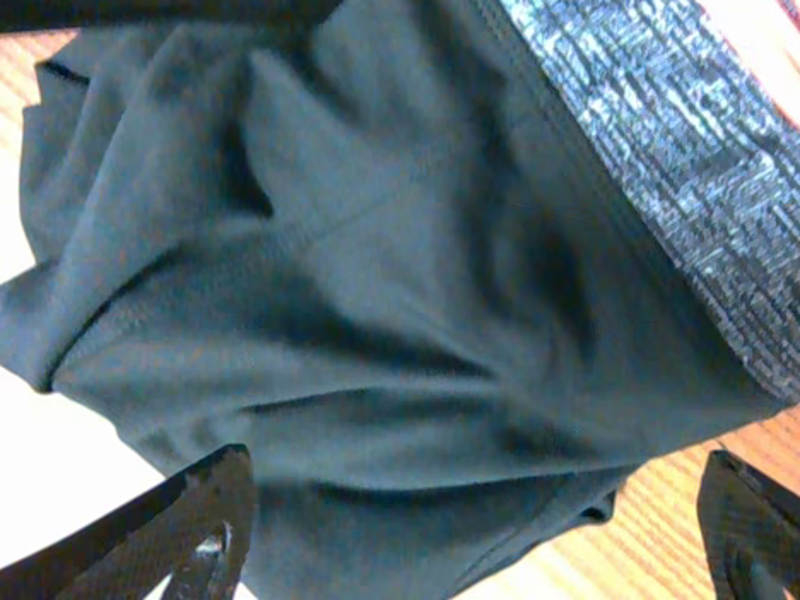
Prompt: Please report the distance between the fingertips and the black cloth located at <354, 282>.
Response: 9cm

